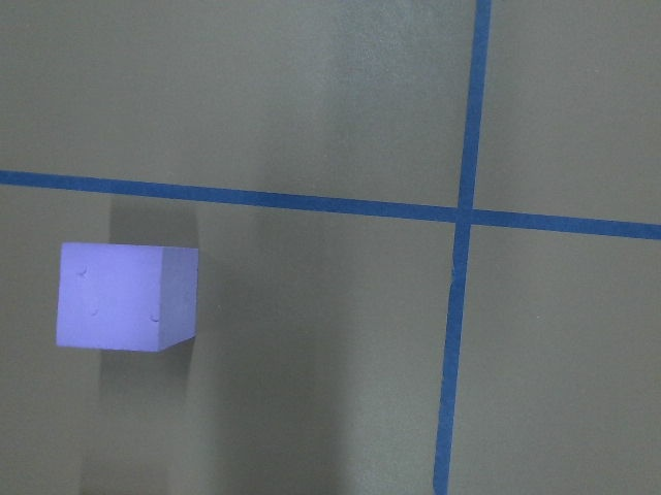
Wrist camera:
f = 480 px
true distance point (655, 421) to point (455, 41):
11.5 inches
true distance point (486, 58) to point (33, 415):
16.2 inches
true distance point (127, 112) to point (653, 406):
16.5 inches
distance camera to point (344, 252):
13.1 inches
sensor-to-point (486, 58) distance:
13.0 inches
